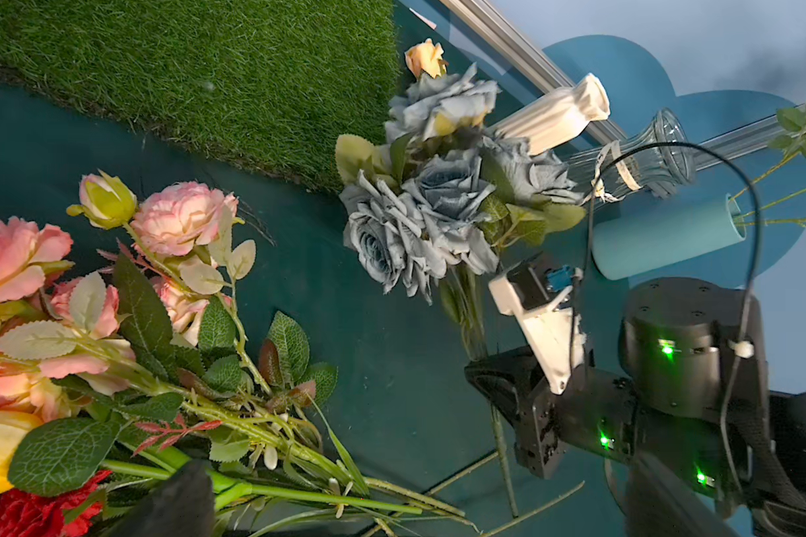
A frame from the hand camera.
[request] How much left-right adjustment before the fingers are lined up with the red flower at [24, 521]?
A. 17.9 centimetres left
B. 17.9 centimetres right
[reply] A
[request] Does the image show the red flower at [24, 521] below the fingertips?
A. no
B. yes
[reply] B
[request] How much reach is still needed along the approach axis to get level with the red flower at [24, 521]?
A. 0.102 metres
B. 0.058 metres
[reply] B
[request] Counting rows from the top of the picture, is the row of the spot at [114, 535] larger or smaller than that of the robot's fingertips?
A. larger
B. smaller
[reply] A
